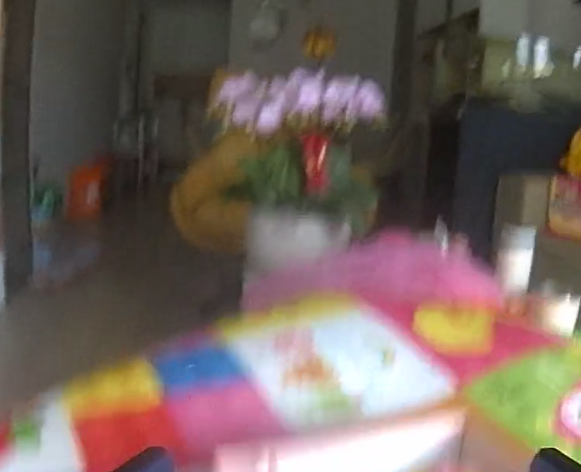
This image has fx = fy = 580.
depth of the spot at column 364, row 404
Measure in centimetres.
56.7 cm

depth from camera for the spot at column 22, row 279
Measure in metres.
2.498 m

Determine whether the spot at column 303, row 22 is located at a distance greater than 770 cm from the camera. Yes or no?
no

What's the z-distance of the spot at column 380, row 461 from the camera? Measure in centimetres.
38.6 cm

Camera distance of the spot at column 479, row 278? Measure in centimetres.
91.0 cm

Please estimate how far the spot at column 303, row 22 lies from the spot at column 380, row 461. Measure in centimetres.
576.5 cm

